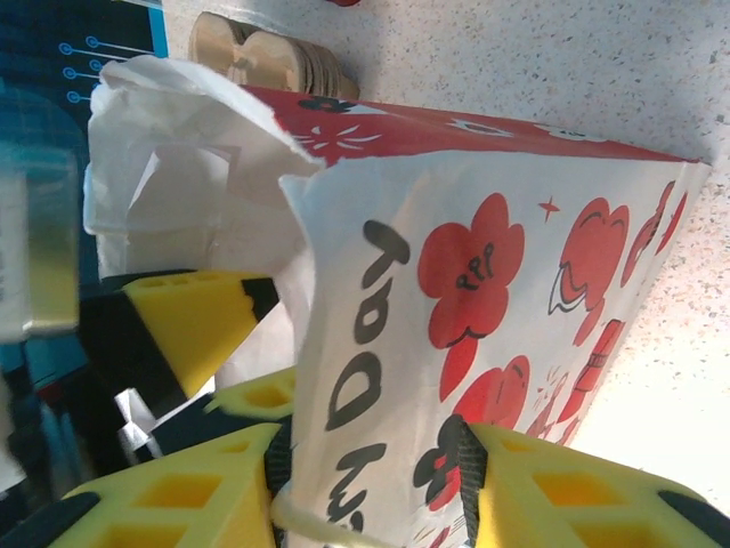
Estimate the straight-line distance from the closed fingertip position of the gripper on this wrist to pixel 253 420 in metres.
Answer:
0.029

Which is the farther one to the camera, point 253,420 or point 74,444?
point 74,444

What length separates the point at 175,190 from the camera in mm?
180

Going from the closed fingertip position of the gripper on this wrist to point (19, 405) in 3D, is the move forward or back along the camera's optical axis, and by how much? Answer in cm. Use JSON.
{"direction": "forward", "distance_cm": 3.0}

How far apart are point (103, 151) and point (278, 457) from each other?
136 mm

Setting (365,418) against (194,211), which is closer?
(365,418)

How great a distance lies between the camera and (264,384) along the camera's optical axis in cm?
11.7

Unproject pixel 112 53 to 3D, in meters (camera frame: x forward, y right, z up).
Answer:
(0.744, -0.429, 0.380)

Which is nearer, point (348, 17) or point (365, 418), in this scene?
point (365, 418)

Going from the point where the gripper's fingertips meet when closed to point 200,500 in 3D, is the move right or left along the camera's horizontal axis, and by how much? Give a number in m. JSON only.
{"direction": "left", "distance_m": 0.028}

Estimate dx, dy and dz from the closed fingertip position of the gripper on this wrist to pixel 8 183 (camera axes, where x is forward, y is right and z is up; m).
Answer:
(0.000, -0.077, 0.055)

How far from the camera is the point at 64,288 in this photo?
4.23 inches

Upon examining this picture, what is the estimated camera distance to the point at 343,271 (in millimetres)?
77

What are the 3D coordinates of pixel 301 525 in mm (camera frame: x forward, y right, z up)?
(83, -12, -46)

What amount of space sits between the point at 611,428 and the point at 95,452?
298mm

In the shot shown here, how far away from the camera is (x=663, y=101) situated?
25.0 centimetres

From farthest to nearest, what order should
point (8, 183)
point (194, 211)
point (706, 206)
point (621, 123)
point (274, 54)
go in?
point (274, 54) → point (621, 123) → point (706, 206) → point (194, 211) → point (8, 183)

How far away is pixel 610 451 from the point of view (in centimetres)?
29.7

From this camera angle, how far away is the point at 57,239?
0.337 ft

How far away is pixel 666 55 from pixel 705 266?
0.119 metres

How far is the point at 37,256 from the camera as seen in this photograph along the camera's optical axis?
0.101 m

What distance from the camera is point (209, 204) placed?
194 mm

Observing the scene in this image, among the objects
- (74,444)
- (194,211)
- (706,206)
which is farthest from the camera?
(706,206)

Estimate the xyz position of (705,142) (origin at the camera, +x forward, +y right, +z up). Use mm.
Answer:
(238, 183, 74)

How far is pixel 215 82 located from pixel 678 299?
0.898 ft

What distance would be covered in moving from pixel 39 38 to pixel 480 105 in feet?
2.367

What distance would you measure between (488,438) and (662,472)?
10.70 inches
